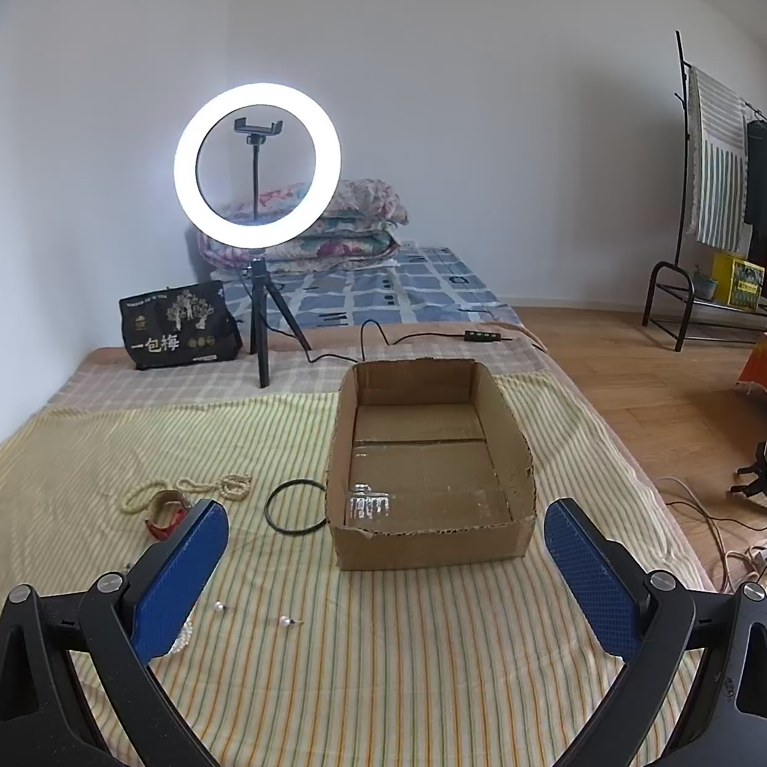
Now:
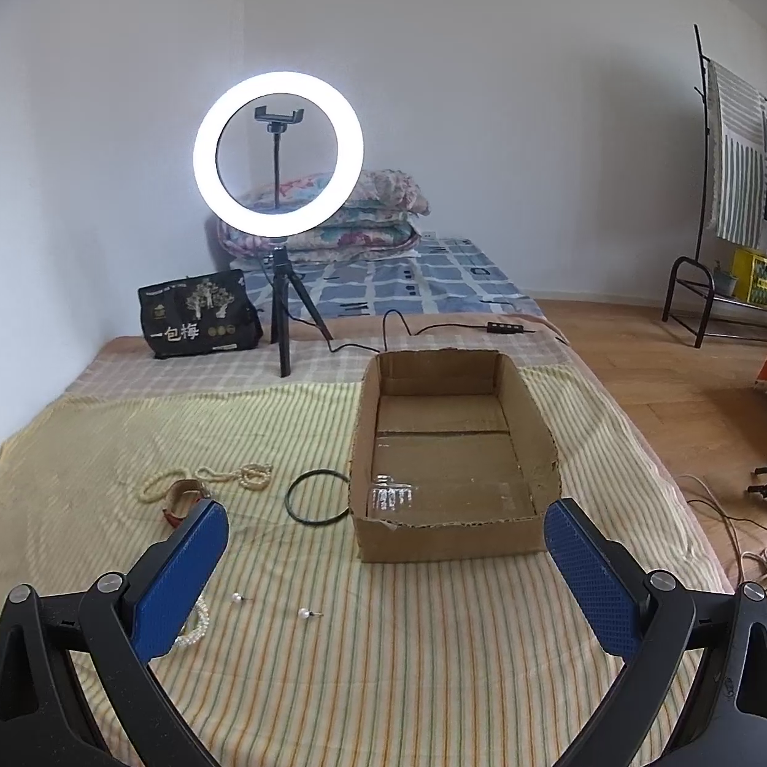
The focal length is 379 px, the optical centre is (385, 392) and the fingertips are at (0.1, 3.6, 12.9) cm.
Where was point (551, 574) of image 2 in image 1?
[529, 579]
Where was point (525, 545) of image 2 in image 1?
[502, 551]
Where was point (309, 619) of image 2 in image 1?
[289, 627]
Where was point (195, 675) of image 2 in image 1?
[180, 684]
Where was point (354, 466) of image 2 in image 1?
[331, 476]
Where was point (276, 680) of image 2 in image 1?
[259, 687]
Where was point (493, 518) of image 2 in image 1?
[469, 525]
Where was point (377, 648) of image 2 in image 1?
[357, 655]
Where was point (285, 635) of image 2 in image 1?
[266, 643]
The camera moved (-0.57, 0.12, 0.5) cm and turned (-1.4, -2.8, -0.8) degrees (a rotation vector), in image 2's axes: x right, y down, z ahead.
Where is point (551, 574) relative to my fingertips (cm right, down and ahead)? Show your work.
In image 1: (529, 579)
Lens distortion: too large to triangulate
Depth ~ 26.2 cm
Right of the camera ~ 13.6 cm
Down from the camera ~ 14.9 cm
Offset = (right, down, depth) - fingertips = (13.6, 14.9, 26.2) - (0.1, 3.6, 12.9) = (13.5, 11.3, 13.3) cm
Between the fingers? no
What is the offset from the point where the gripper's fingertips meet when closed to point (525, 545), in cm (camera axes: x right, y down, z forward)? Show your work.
In image 1: (502, 551)
Lens distortion: too large to triangulate
Depth ~ 27.0 cm
Right of the camera ~ 11.1 cm
Down from the camera ~ 12.2 cm
Offset = (right, down, depth) - fingertips = (11.1, 12.2, 27.0) - (0.1, 3.6, 12.9) = (11.0, 8.6, 14.1) cm
Between the fingers? no
